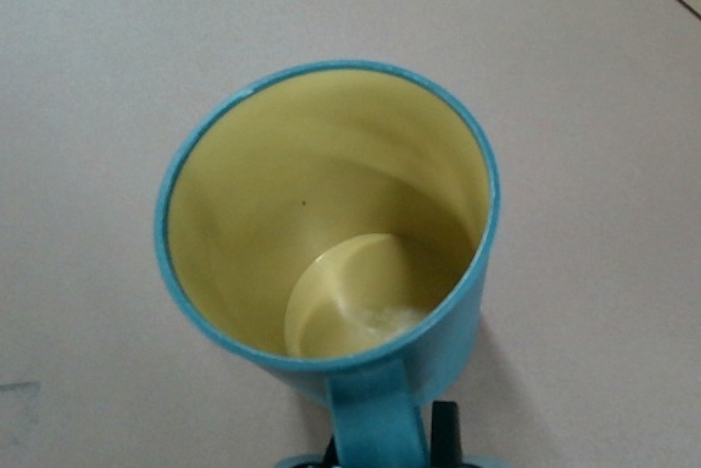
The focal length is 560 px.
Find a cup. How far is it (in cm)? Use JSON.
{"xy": [326, 213], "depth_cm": 19.9}
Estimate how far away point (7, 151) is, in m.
0.27
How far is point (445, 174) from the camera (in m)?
0.17
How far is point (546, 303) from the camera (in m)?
0.22
